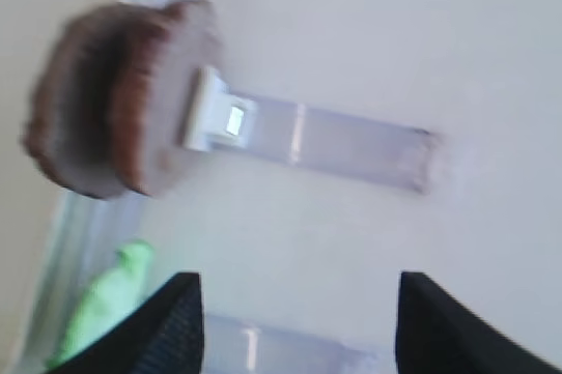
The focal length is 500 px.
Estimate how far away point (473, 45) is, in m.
0.27
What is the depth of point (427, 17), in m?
0.27
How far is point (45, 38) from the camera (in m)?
0.29
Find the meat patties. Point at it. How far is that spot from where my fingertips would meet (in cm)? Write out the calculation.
Where the fingertips would meet: pixel (298, 305), depth ≈ 12.2 cm
Meat patties: pixel (112, 114), depth ≈ 19.0 cm
Forward = object depth - fingertip depth = 19.0 - 12.2 = 6.8 cm
Right of the fingertips ≈ -7.0 cm
Down from the fingertips ≈ -5.8 cm
Distance = sqrt(forward^2 + right^2 + down^2) = sqrt(6.8^2 + (-7.0)^2 + (-5.8)^2) = 11.4 cm
